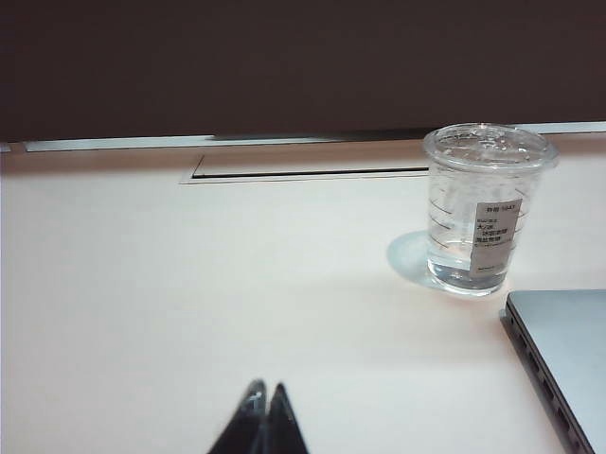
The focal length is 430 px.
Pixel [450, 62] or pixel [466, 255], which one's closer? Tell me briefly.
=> Should be pixel [466, 255].
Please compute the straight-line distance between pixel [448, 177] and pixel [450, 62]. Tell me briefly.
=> 388 mm
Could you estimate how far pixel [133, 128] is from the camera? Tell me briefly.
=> 687 mm from the camera.
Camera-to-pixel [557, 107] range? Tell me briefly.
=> Somewhere near 693 mm.
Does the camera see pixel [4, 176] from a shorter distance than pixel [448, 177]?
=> no
